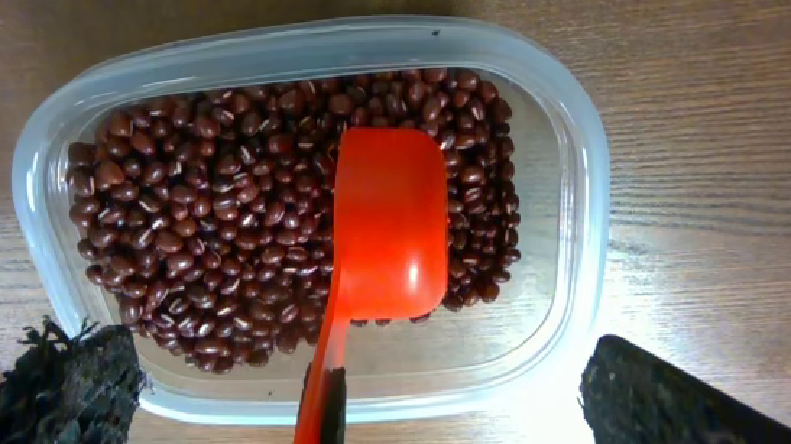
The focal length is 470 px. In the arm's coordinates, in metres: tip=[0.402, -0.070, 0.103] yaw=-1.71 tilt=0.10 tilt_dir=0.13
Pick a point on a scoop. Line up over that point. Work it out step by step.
Scoop: pixel (386, 226)
Going straight down, the gripper lands at: (371, 273)
Gap right in the image ~ 0.003 m
Gap up in the image ~ 0.013 m
Image right, in the arm's axes = (cos(yaw), sin(yaw)) = (cos(-1.71), sin(-1.71)) = (-0.139, -0.990)
Image up, in the arm's axes = (-sin(yaw), cos(yaw)) = (0.990, -0.139)
Move = gap right * image right + gap up * image up = 0.003 * (-0.139, -0.990) + 0.013 * (0.990, -0.139) = (0.012, -0.005) m
Goal = tip + move = (0.402, -0.070) + (0.012, -0.005) = (0.414, -0.075) m
Length of the move = sqrt(0.012**2 + (-0.005)**2) = 0.013 m
Already lined up (within 0.02 m)? 0.013 < 0.02, so yes
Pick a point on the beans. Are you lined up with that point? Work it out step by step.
Beans: pixel (198, 242)
Going straight down, the gripper lands at: (371, 273)
Gap right in the image ~ -0.054 m
Gap up in the image ~ -0.003 m
Image right, in the arm's axes = (cos(yaw), sin(yaw)) = (cos(-1.71), sin(-1.71)) = (-0.139, -0.990)
Image up, in the arm's axes = (-sin(yaw), cos(yaw)) = (0.990, -0.139)
Move = gap right * image right + gap up * image up = -0.054 * (-0.139, -0.990) + (-0.003) * (0.990, -0.139) = (0.005, 0.054) m
Goal = tip + move = (0.402, -0.070) + (0.005, 0.054) = (0.407, -0.016) m
Length of the move = sqrt(0.005**2 + 0.054**2) = 0.054 m
Lined up (within 0.02 m)? 0.054 >= 0.02, so no
